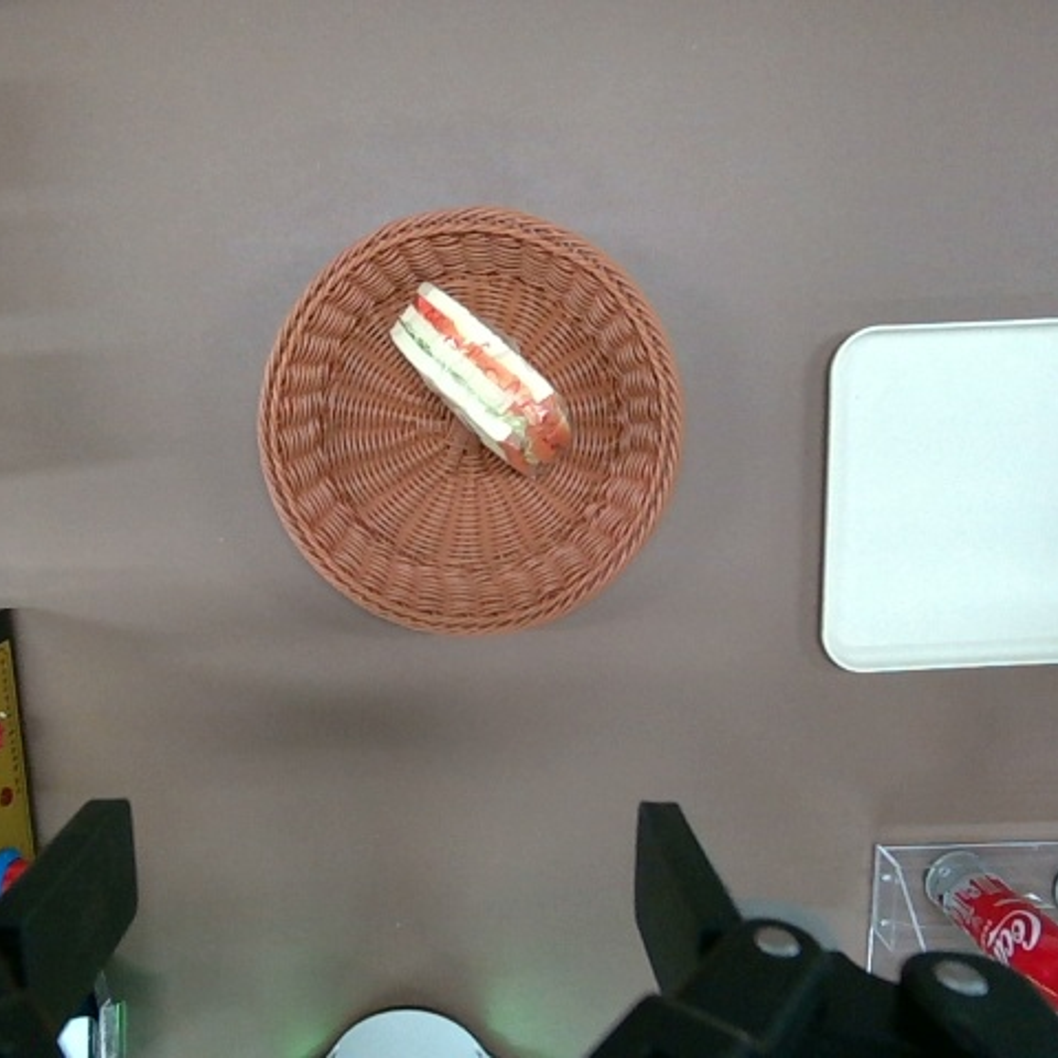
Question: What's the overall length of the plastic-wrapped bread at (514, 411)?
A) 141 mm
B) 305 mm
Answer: A) 141 mm

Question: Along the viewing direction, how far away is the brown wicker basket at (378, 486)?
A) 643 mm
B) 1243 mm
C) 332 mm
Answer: A) 643 mm

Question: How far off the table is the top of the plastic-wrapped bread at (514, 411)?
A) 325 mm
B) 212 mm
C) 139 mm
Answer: C) 139 mm

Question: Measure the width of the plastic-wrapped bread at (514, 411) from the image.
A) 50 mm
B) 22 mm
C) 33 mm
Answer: A) 50 mm

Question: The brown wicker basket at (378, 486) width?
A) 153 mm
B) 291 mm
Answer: B) 291 mm

